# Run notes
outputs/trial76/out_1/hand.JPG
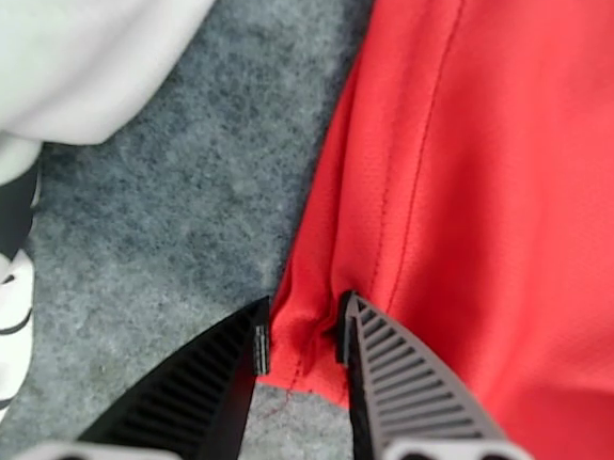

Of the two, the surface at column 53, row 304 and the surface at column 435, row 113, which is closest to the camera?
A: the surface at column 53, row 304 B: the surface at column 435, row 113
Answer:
B
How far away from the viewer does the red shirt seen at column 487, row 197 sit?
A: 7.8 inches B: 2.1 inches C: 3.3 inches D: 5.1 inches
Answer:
D
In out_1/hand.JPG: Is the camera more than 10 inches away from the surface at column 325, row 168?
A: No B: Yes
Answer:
A
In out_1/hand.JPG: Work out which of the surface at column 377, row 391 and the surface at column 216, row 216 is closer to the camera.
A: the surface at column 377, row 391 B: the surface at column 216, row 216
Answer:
A
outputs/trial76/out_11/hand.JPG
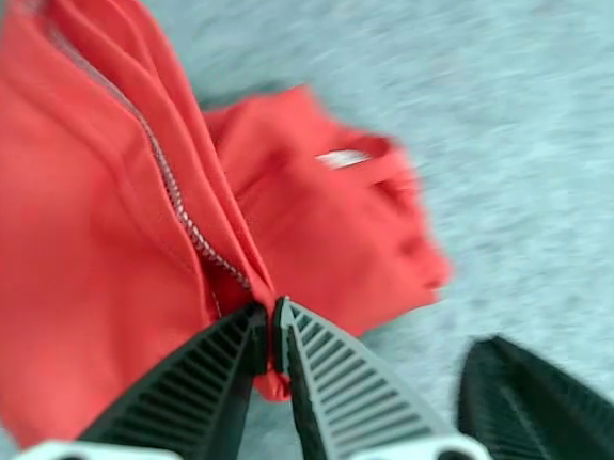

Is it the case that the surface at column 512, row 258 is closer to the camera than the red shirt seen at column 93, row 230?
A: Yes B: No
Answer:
B
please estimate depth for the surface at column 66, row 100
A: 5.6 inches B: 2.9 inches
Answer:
A
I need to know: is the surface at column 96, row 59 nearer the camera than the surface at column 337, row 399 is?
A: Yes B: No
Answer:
B
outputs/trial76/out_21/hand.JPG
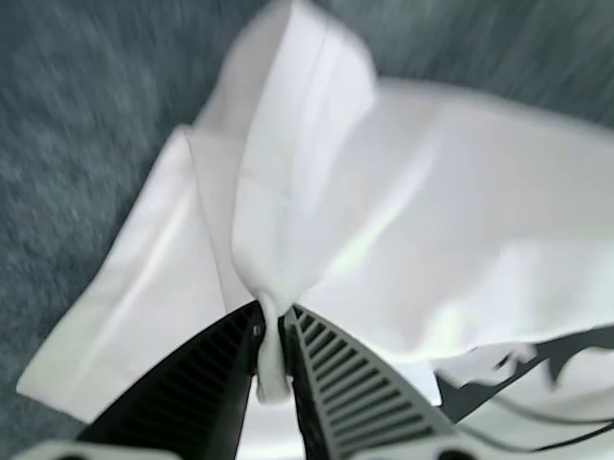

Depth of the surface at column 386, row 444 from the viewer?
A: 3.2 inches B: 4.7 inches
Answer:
A
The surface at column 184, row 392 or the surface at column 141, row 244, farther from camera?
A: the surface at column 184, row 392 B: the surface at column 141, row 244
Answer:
B
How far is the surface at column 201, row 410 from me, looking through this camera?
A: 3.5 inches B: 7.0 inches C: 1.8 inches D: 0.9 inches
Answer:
A
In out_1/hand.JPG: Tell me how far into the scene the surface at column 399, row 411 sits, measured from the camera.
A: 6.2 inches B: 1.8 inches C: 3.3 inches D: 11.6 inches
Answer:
C
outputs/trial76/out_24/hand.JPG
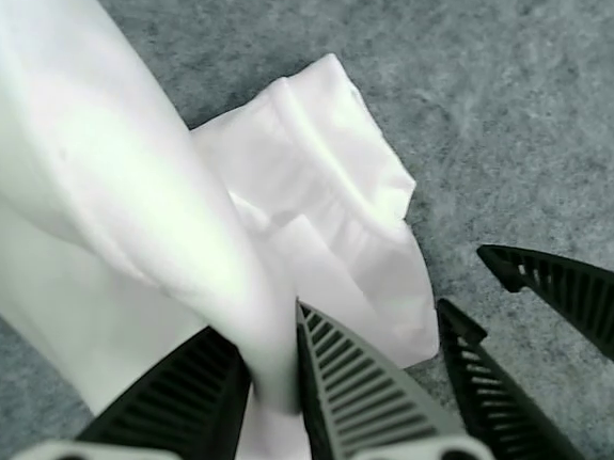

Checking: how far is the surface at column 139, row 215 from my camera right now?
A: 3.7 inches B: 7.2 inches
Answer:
A
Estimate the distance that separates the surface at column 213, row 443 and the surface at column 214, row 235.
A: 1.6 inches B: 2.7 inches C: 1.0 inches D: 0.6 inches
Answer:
A
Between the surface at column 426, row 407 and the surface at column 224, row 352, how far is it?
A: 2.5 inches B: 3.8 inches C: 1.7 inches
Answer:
C
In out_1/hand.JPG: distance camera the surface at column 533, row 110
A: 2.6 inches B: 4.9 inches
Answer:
B
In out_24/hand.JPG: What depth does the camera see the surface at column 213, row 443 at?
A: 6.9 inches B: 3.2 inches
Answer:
B
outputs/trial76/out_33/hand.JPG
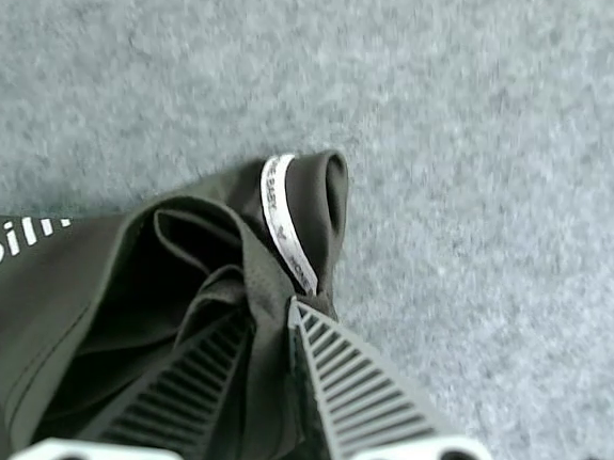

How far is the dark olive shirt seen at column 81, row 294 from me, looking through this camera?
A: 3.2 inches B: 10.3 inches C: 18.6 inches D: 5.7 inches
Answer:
D
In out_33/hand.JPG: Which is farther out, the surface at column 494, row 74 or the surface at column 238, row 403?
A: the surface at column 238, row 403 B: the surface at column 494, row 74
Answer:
B
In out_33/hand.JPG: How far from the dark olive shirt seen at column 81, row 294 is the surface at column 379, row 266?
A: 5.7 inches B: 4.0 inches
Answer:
B
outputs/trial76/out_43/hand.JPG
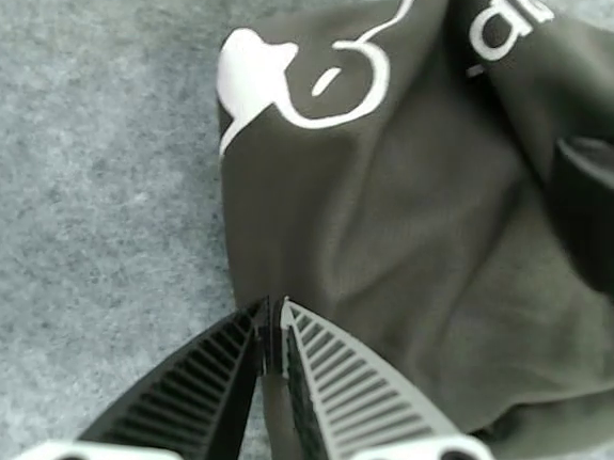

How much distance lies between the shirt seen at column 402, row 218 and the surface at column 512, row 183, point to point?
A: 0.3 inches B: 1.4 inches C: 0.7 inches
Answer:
B
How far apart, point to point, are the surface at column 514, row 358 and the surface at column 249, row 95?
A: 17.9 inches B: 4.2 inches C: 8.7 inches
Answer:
B
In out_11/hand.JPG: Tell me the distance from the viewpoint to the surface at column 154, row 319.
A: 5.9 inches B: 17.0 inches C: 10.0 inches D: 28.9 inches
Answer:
A
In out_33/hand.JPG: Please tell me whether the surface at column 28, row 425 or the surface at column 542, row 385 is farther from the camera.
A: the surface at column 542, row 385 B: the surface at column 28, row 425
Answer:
A
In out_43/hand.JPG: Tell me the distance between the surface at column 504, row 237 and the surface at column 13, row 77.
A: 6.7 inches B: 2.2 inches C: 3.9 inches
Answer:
A
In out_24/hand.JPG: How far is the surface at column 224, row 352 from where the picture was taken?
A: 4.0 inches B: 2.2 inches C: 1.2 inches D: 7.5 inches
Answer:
A
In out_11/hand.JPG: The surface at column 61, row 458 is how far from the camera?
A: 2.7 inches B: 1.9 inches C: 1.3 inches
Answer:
A
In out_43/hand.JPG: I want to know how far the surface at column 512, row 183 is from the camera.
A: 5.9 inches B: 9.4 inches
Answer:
A
